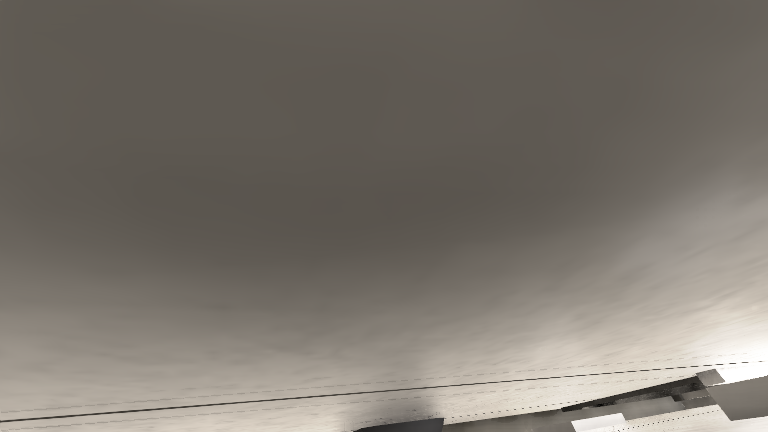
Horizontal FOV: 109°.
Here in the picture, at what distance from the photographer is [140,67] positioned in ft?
0.228

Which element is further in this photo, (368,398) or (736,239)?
(368,398)

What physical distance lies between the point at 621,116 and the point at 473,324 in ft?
0.671

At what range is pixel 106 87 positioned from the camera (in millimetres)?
72

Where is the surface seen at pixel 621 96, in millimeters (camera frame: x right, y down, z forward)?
(80, -40, 94)

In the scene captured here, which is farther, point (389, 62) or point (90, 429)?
point (90, 429)

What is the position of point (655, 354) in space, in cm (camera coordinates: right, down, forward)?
(51.7, 26.4, 53.0)

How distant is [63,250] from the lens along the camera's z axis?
0.374ft

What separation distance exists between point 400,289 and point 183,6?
0.531 ft

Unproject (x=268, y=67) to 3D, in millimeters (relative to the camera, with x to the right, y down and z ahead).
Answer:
(-30, -39, 73)

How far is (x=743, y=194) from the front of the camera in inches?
5.89

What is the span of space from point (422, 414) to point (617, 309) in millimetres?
723

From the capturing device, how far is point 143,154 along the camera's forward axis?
3.43 inches

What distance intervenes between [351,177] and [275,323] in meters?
0.143

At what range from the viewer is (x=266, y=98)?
7.9cm

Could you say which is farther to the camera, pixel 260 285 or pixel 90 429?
pixel 90 429

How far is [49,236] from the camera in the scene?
10.7cm

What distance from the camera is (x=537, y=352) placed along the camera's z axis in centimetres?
37.9

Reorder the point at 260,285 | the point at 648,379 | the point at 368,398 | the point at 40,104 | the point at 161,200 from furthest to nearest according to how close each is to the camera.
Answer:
the point at 648,379, the point at 368,398, the point at 260,285, the point at 161,200, the point at 40,104

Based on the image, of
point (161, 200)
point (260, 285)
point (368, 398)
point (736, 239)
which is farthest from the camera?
point (368, 398)

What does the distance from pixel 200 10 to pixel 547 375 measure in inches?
27.91

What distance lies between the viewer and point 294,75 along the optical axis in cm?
7.6

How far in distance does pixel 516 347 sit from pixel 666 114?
1.040 feet
